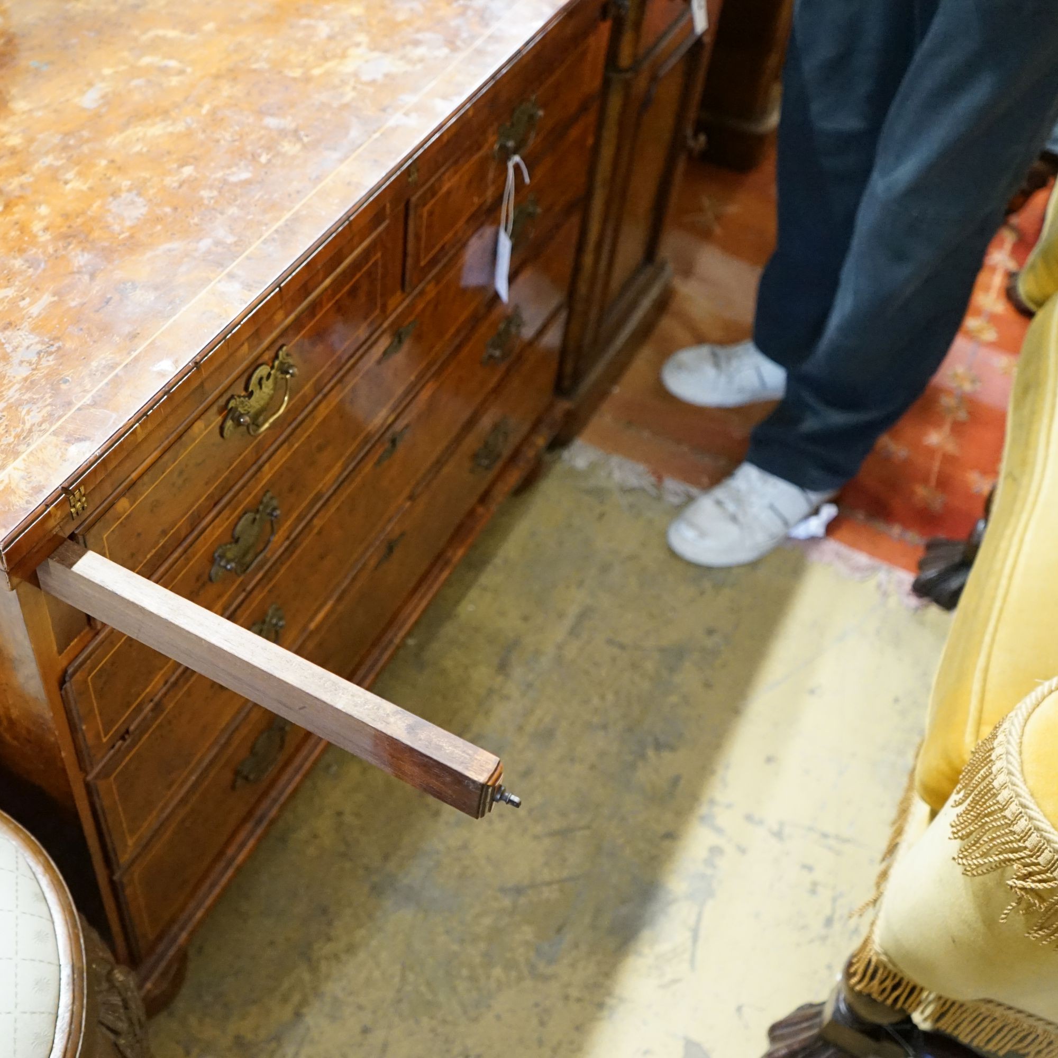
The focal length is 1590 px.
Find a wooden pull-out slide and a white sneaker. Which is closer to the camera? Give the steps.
Wooden pull-out slide: at (279, 679), depth ≈ 111.2 cm
White sneaker: at (741, 519), depth ≈ 210.5 cm
Depths: 111.2 < 210.5
Answer: wooden pull-out slide
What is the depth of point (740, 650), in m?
2.01
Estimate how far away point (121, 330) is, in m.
1.24
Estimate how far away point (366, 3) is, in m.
1.52
